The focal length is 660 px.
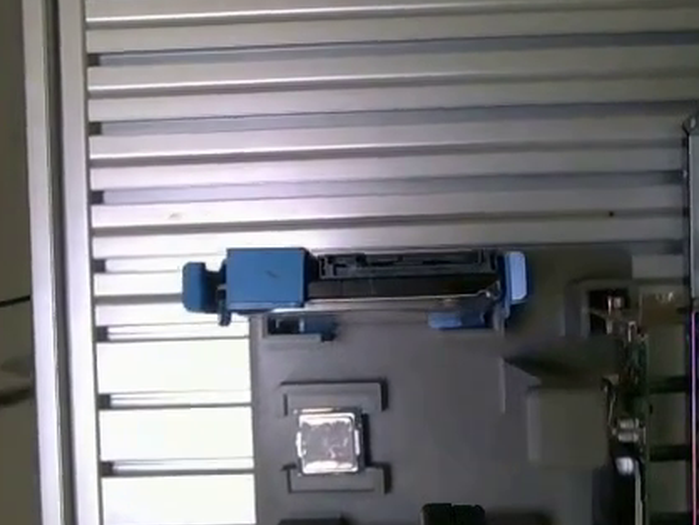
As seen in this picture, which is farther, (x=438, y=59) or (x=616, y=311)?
(x=438, y=59)

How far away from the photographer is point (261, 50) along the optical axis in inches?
15.52

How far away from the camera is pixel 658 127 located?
1.205ft

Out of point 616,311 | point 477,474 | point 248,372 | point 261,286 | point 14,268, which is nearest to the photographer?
point 261,286

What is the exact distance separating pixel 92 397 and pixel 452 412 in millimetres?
207

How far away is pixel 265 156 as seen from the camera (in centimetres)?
39.0

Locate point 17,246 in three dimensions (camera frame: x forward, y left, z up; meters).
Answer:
(1.260, 0.603, 0.026)

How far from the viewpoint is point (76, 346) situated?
15.43 inches

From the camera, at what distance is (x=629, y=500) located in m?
0.279

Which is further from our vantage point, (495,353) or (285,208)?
(285,208)

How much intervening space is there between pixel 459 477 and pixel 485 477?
0.015 metres

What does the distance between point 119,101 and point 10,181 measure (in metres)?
0.993

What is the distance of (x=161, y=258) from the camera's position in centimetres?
39.2

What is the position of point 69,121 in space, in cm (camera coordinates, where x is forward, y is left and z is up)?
(40.3, 16.1, 8.1)

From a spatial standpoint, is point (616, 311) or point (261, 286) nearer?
point (261, 286)

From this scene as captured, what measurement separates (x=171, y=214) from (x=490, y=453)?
8.95 inches

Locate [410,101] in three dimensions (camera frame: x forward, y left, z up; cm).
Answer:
(38.3, -3.5, 9.1)

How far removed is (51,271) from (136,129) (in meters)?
0.095

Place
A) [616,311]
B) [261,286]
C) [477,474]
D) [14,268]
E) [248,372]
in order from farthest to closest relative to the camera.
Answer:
[14,268]
[248,372]
[477,474]
[616,311]
[261,286]

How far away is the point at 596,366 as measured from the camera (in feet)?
1.165

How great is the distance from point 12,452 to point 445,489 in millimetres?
1113

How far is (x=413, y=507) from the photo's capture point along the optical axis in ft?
1.175

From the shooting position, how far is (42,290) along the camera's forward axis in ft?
1.294
